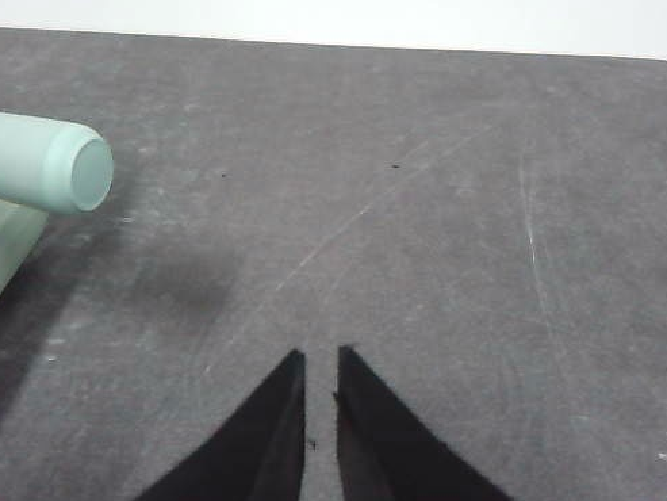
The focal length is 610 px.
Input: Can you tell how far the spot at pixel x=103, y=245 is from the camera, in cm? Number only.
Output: 35.1
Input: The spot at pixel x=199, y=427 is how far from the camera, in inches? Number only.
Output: 10.1
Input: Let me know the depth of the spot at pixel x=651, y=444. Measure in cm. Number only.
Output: 26.4
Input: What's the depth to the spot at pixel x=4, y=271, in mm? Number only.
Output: 274
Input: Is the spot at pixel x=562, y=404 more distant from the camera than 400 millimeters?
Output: No
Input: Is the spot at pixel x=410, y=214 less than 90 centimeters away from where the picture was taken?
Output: Yes
